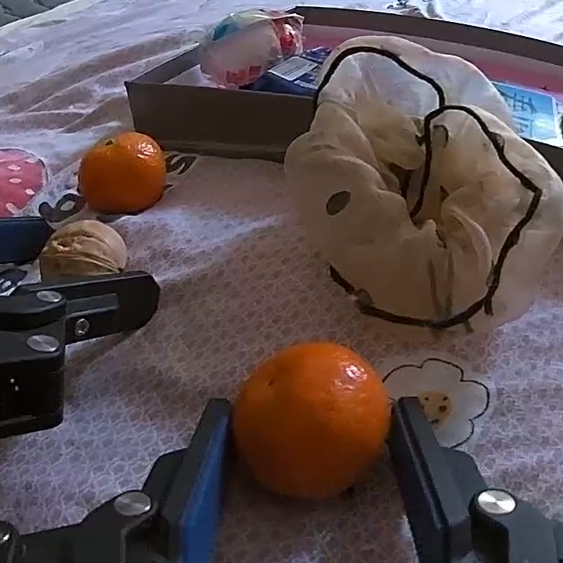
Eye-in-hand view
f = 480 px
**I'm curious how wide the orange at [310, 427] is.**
Approximately 3.6 centimetres.

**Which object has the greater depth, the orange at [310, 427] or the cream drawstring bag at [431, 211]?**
The cream drawstring bag.

